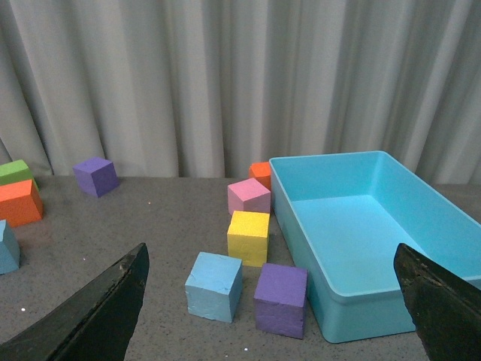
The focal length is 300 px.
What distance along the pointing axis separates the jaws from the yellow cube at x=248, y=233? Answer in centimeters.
27 cm
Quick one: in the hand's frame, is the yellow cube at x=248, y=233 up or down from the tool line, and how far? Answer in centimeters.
21 cm down
